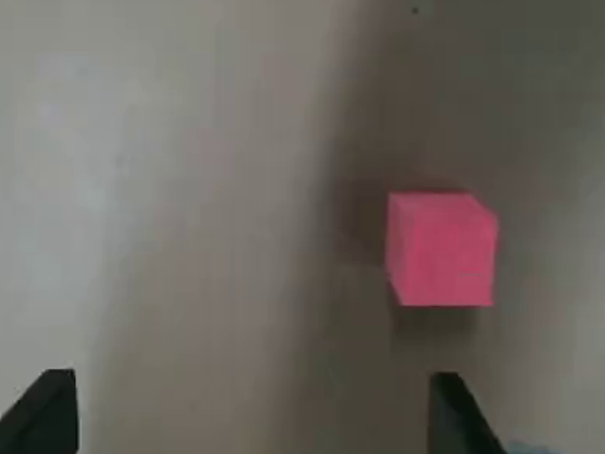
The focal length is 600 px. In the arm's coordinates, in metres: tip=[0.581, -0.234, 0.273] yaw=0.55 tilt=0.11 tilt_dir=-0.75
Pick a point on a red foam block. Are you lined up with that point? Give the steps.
Red foam block: at (440, 249)
Spot straight below the gripper: (271, 169)
Offset right in the picture ~ 0.106 m
Offset up in the picture ~ -0.041 m
Picture right, in the arm's axes = (cos(yaw), sin(yaw)) = (cos(0.55), sin(0.55)) = (0.853, 0.523)
Picture up, in the arm's axes = (-sin(yaw), cos(yaw)) = (-0.523, 0.853)
Move = offset right * picture right + offset up * picture up = 0.106 * (0.853, 0.523) + (-0.041) * (-0.523, 0.853) = (0.112, 0.020) m
Target = tip + move = (0.581, -0.234) + (0.112, 0.020) = (0.693, -0.214) m
Distance to move = sqrt(0.112**2 + 0.020**2) = 0.114 m
Lined up (within 0.02 m)? 0.114 >= 0.02, so no
